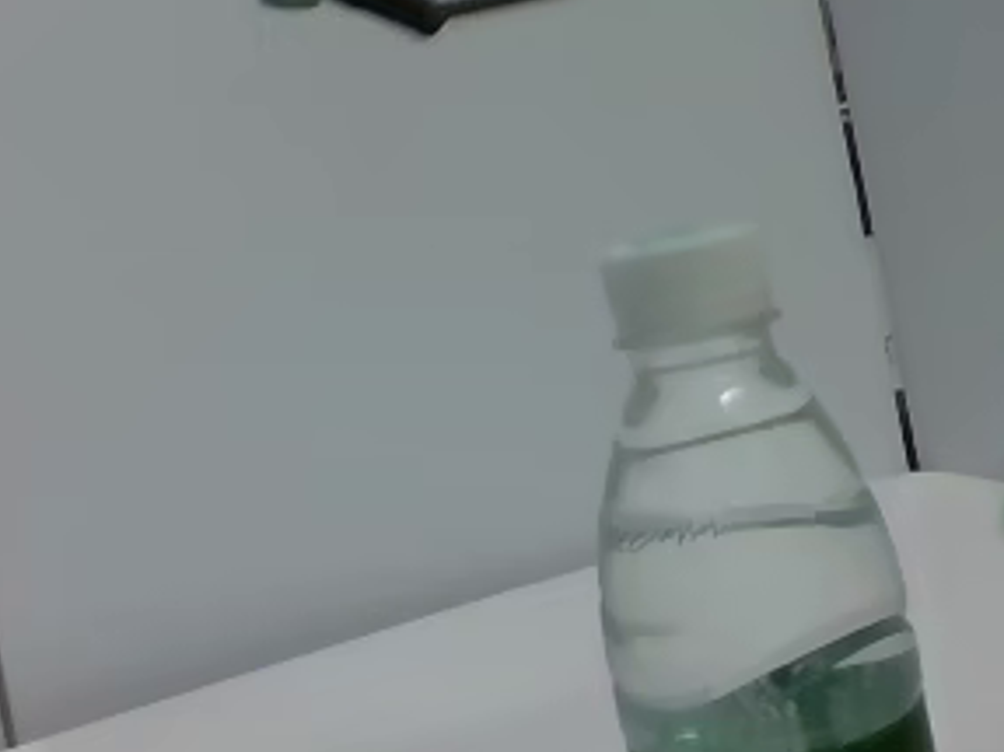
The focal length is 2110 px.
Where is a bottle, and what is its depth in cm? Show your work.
Location: (750, 571)
Endpoints: (611, 657), (903, 600)
Size in the image = √((903 - 611)² + (657 - 600)²) = 298 px
Actual size ≈ 5.8 cm
Depth = focal length × actual size / size in the image = 2110 × 5.8 / 298 = 41.1 cm
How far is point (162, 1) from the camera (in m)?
0.841
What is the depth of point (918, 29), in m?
0.889
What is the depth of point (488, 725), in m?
0.720
